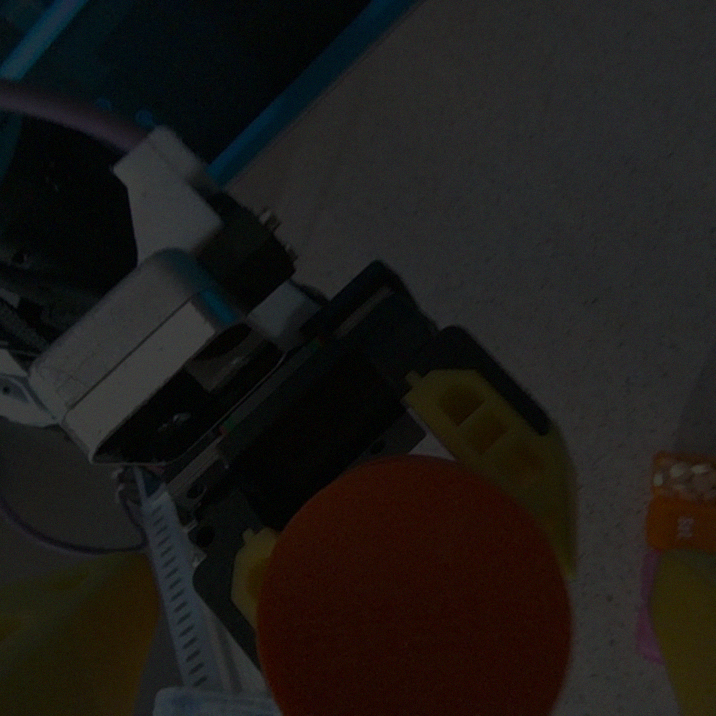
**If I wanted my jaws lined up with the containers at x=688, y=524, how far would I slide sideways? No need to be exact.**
right 16 centimeters

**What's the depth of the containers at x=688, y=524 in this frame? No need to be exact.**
32 centimeters

